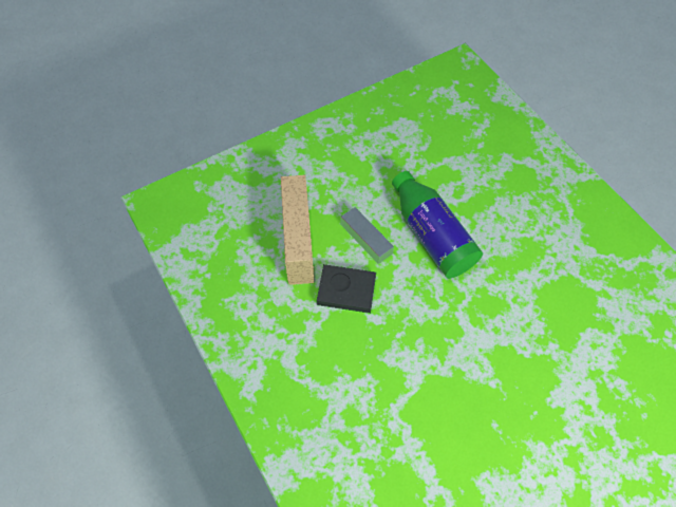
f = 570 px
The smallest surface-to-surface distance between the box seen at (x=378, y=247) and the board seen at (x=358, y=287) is 0.02 metres.
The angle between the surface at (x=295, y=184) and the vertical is 90°.
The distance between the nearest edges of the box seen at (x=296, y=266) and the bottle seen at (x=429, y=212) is 0.12 metres.
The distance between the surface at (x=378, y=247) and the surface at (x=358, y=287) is 0.06 metres.
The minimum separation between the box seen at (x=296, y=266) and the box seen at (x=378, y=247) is 0.04 metres.
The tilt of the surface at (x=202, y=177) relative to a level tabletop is 0°.
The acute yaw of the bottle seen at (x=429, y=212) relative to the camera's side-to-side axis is 61°.
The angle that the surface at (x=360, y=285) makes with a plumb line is 90°.
